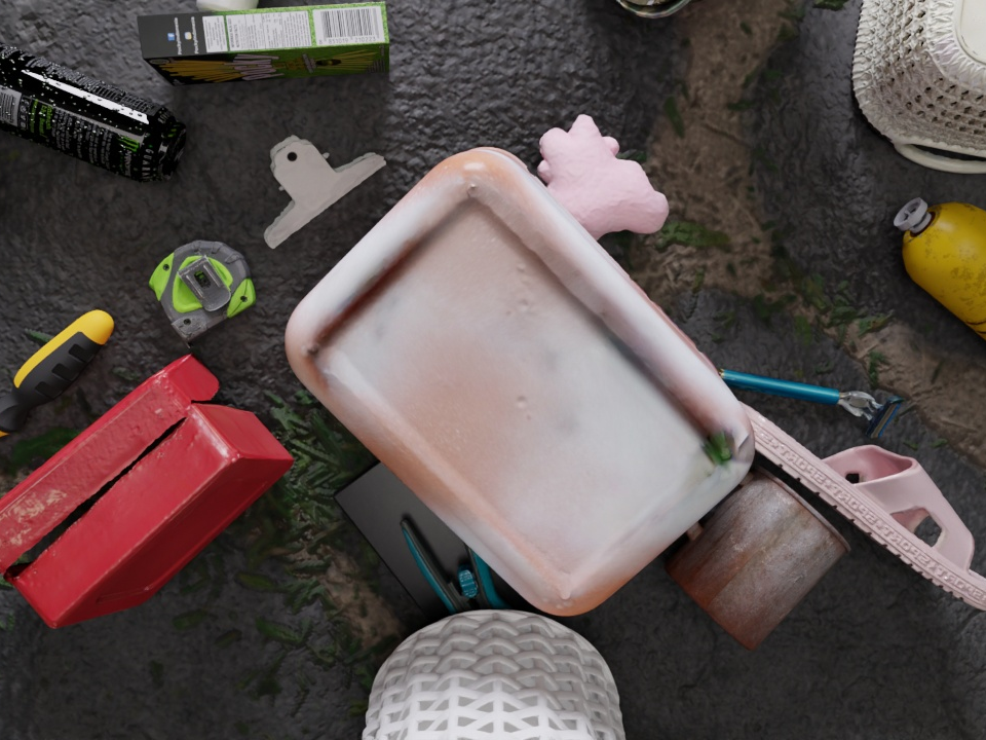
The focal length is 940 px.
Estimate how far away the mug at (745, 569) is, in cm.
68.9
